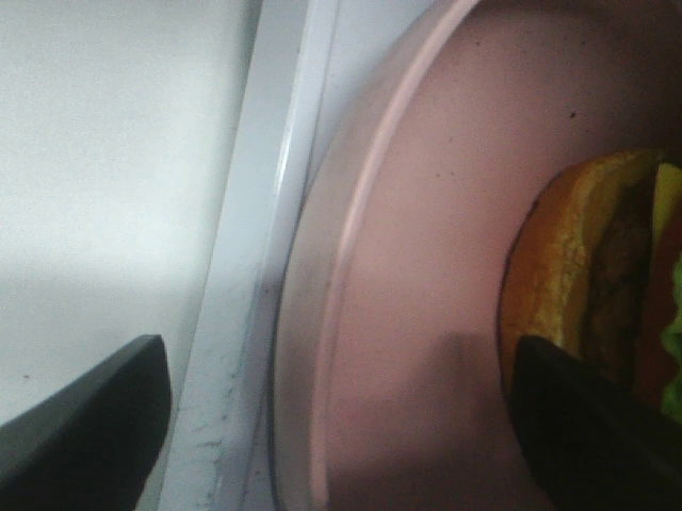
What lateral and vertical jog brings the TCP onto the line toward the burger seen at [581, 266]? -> 2.7 inches to the right, 0.4 inches up.
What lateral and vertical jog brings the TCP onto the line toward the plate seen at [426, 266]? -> 1.0 inches to the right, 0.3 inches up.
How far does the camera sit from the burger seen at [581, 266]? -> 6.0 inches.
